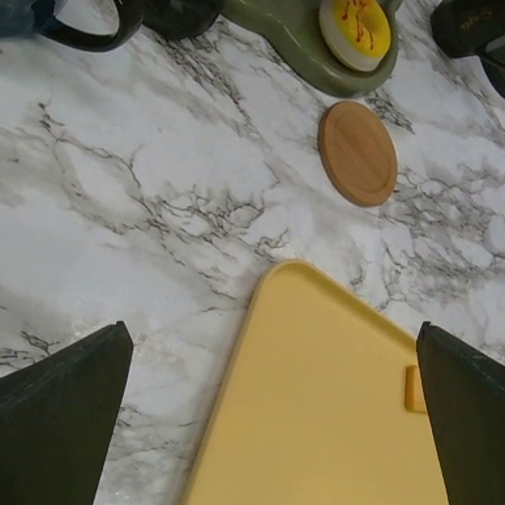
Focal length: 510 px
Pulling the yellow-iced toy doughnut toward the side edge of the photo it's closest to: left or right? Answer: right
If you stood in front of the camera looking at it, would the yellow-iced toy doughnut be on your right? Answer: no
